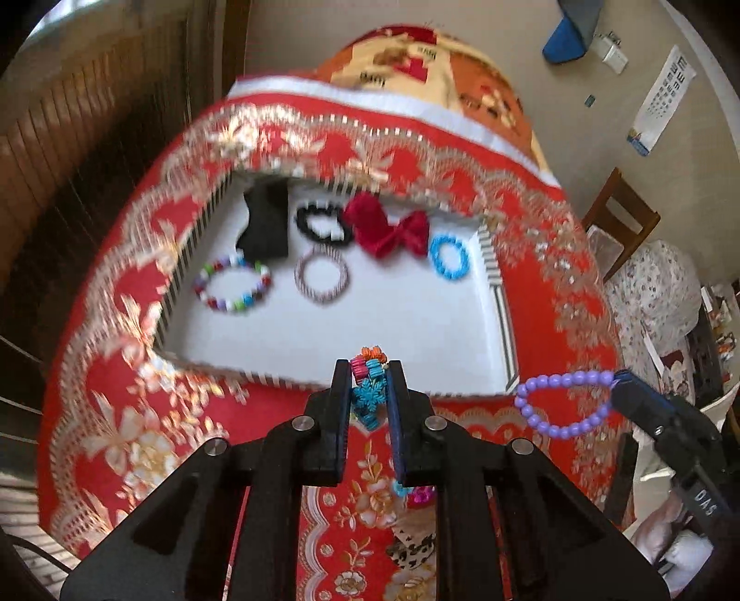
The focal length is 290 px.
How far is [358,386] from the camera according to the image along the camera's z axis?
4.66 inches

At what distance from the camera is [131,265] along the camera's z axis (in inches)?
9.15

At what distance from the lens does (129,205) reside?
0.861ft

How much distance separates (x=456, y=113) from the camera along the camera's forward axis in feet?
1.41

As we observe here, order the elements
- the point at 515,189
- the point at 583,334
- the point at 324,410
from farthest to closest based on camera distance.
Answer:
the point at 515,189
the point at 583,334
the point at 324,410

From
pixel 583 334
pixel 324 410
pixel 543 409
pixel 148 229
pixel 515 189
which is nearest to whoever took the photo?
pixel 324 410

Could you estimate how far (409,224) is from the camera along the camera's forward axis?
326 mm

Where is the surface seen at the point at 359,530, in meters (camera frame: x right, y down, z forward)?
(-0.006, 0.190, 0.184)

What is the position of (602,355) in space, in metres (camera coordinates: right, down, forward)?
(0.405, 0.090, 0.357)

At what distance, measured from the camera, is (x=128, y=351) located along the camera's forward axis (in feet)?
0.65

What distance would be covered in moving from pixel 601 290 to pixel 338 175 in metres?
0.55

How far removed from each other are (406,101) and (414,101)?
0.62 inches

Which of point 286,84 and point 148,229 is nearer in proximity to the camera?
point 148,229

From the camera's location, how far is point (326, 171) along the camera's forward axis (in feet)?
1.21

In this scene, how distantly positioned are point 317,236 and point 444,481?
27.4cm

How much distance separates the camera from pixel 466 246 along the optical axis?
363 millimetres

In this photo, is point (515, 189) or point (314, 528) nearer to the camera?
point (314, 528)

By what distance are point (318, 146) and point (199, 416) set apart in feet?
1.25

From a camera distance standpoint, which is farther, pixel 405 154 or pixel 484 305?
pixel 405 154

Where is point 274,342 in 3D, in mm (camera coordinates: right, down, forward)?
(-80, 34, 242)

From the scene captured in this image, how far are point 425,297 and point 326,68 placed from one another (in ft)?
1.70

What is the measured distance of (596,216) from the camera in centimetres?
75.5

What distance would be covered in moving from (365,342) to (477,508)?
0.22m
